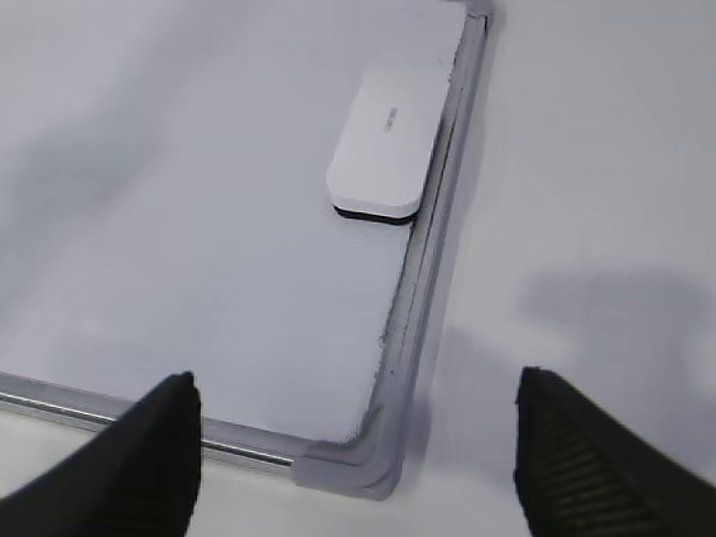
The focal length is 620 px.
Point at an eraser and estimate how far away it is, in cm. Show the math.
Location: (387, 140)
Edges: (343, 129), (432, 151)
Span in the image = √((432 − 343)² + (151 − 129)²) = 92 px
Real span ≈ 6.1 cm
Distance from the camera = focal length × real span / span in the image = 620 × 6.1 / 92 = 41.1 cm
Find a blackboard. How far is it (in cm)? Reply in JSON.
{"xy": [208, 305], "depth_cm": 36.9}
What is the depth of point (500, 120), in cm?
46.6
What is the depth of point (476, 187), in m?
0.43
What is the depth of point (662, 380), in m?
0.34
